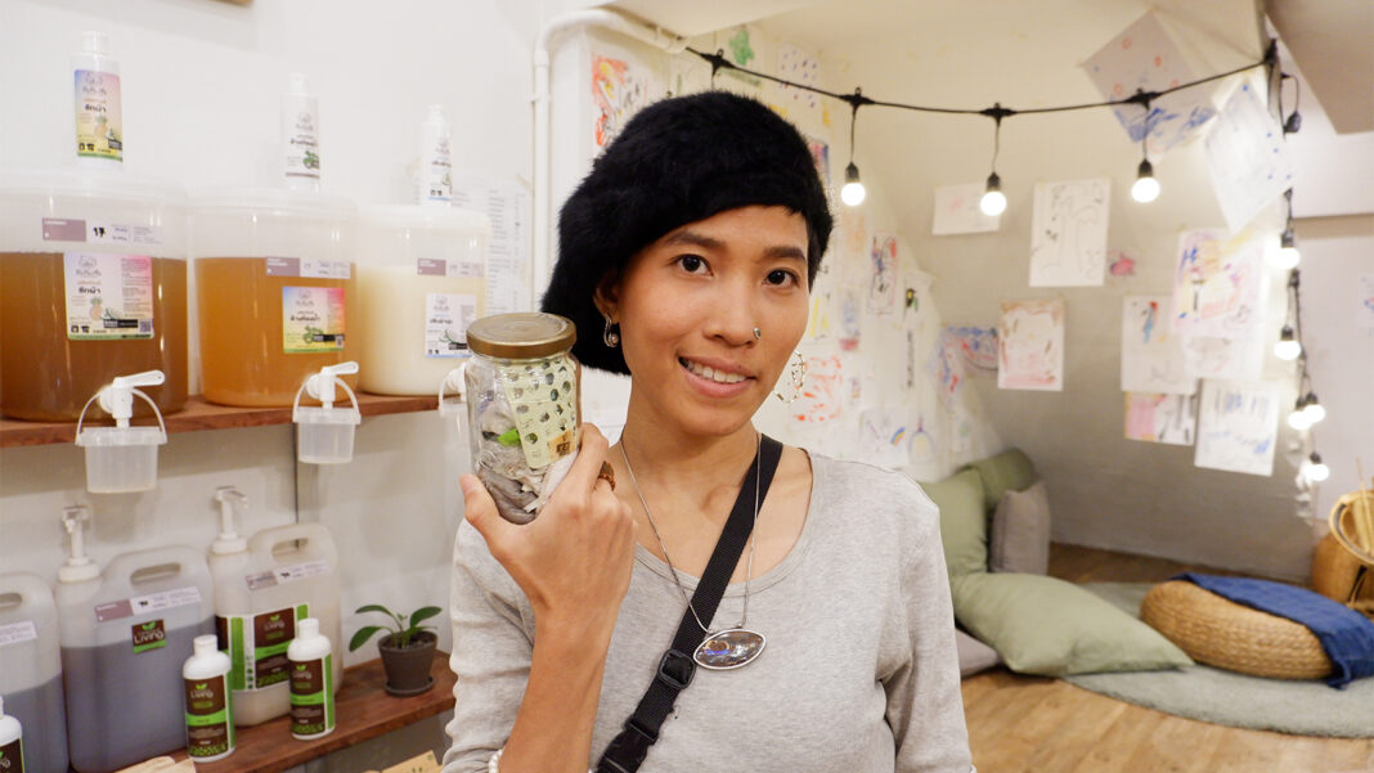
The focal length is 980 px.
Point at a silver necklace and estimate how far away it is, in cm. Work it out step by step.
Position in the image: (724, 638)
Edge pixels: (623, 435), (739, 666)
Size in the image = √((739 - 623)² + (666 - 435)²) = 258 px
True size ≈ 23.3 cm
Distance from the camera = focal length × true size / size in the image = 980 × 23.3 / 258 = 88.5 cm
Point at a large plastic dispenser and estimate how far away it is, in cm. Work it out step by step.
Position in the image: (270, 605)
Edge pixels: (265, 719), (274, 527)
Size in the image = √((274 - 265)² + (719 - 527)²) = 192 px
True size ≈ 25.5 cm
Distance from the camera = focal length × true size / size in the image = 980 × 25.5 / 192 = 130.2 cm
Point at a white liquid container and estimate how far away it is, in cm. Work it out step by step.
Position in the image: (272, 290)
Edge pixels: (261, 405), (281, 190)
Size in the image = √((281 - 261)² + (405 - 190)²) = 216 px
True size ≈ 26.5 cm
Distance from the camera = focal length × true size / size in the image = 980 × 26.5 / 216 = 120.2 cm
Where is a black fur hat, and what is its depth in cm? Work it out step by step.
Position in the image: (673, 196)
Edge pixels: (542, 305), (789, 124)
Size in the image = √((789 - 542)² + (305 - 124)²) = 306 px
True size ≈ 28.2 cm
Distance from the camera = focal length × true size / size in the image = 980 × 28.2 / 306 = 90.3 cm
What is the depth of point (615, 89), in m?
1.787
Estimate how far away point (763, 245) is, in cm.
90.1
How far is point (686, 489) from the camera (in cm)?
99.2
